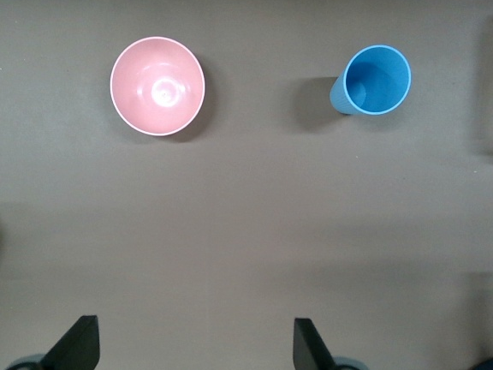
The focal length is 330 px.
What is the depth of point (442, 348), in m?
0.56
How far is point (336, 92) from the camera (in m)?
0.46
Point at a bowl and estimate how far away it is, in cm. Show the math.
Pixel: (157, 76)
Edge pixels: (123, 51), (192, 120)
Apparent size = √((192 − 123)² + (120 − 51)²) = 98 px
Physical size ≈ 13.6 cm
Depth = focal length × physical size ÷ apparent size = 330 × 13.6 ÷ 98 = 45.8 cm
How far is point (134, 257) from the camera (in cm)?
55.9
